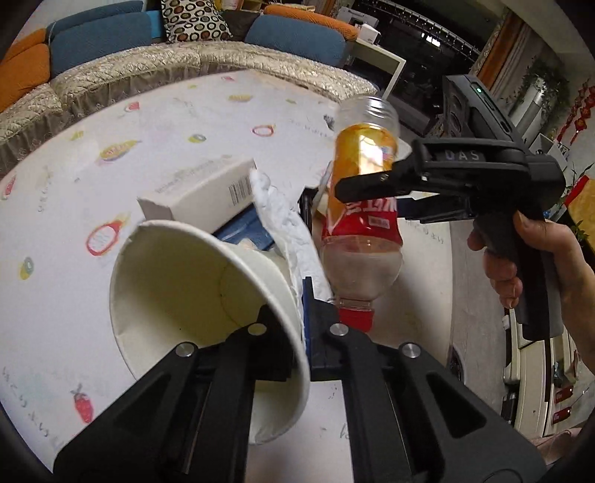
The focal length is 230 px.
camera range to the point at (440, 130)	2206 mm
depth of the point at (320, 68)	1009 mm
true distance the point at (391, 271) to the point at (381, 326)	82 mm
